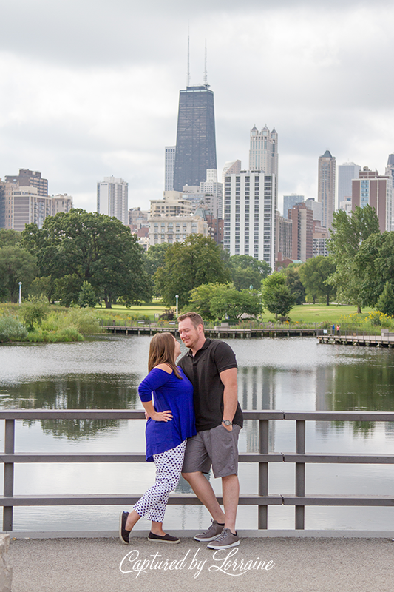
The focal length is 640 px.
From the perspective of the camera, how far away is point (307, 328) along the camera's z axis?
237ft

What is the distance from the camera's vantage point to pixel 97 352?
41.0 meters

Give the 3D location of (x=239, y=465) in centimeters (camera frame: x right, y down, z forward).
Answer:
(84, 333, 1249)

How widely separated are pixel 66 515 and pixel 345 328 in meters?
55.7

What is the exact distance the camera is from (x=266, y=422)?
5.34 meters

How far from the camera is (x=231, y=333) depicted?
64312 mm

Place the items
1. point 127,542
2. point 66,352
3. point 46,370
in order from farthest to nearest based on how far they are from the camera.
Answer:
point 66,352
point 46,370
point 127,542

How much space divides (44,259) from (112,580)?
256 ft

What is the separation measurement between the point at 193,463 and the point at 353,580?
1.50 meters

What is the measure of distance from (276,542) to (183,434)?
1.11 metres

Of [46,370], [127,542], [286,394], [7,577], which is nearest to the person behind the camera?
[7,577]

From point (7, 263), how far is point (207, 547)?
7197 cm

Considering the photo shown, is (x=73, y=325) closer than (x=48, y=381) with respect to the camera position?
No

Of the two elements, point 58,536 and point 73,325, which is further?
point 73,325

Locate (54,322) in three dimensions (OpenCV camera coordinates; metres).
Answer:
(-11.67, 2.15, 52.00)

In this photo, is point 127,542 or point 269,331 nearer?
point 127,542

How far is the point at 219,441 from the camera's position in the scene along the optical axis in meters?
5.02

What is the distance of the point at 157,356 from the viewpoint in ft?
16.5

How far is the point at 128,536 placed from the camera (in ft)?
16.2

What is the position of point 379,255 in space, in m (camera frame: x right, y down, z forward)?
(18.76, -4.14, 65.31)

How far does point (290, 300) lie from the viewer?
79938 mm

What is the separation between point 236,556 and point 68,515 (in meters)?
5.38

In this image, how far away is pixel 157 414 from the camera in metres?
4.98
